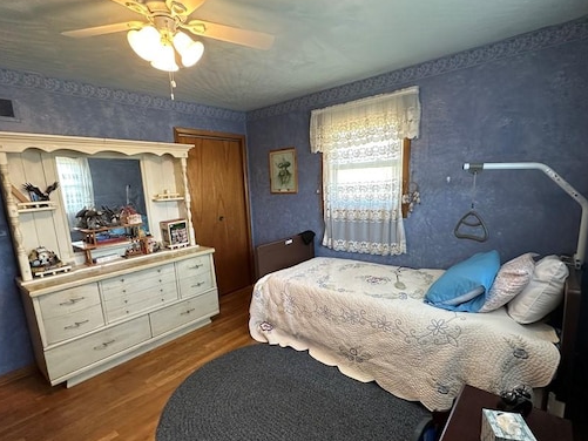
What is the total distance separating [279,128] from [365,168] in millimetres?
1228

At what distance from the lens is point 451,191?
255cm

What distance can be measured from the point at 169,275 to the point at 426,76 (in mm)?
2841

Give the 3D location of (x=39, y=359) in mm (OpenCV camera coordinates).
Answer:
(-1990, 1094, 2246)

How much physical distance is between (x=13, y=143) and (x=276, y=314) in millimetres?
2347

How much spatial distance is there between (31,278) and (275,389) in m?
2.02

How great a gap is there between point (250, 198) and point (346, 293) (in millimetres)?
2265

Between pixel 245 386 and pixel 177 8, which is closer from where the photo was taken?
pixel 177 8

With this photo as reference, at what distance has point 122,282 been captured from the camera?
244 centimetres

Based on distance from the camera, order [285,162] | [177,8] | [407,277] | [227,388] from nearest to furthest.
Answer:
1. [177,8]
2. [227,388]
3. [407,277]
4. [285,162]

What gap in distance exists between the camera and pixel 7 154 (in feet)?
7.35

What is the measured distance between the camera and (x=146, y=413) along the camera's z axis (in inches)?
73.5

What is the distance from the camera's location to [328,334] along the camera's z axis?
2283mm

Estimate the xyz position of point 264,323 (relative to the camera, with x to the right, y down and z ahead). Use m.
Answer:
(-0.28, 0.98, 2.77)

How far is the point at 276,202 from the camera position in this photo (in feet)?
12.5

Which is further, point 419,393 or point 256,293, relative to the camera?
point 256,293

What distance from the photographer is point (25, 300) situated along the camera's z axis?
7.35 ft

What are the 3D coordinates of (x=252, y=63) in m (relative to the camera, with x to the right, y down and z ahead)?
(-0.31, -1.18, 2.36)

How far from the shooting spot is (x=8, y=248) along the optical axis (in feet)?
7.42

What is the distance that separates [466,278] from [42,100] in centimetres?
339

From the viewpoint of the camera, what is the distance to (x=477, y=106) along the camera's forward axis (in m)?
2.40

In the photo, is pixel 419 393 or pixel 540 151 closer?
pixel 419 393

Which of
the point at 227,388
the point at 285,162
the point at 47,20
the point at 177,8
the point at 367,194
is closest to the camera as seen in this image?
the point at 177,8
